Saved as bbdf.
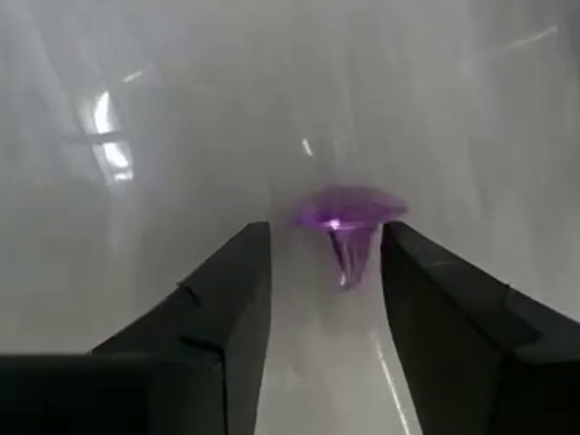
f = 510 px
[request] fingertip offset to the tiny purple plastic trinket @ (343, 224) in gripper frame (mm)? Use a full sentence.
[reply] For the tool tip to get to the tiny purple plastic trinket @ (343, 224), move it 1 millimeter right, 6 millimeters up and 1 millimeter forward.
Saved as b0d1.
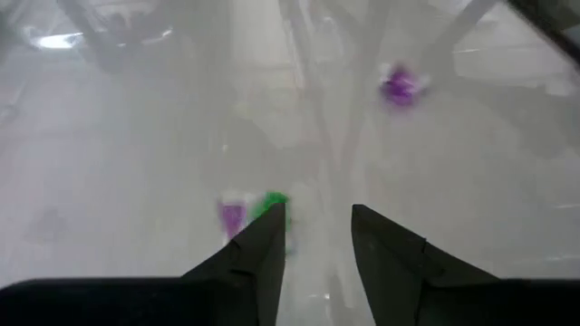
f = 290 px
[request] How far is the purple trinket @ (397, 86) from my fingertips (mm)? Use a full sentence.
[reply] From the end effector fingertips to the purple trinket @ (397, 86) it is 145 millimeters.
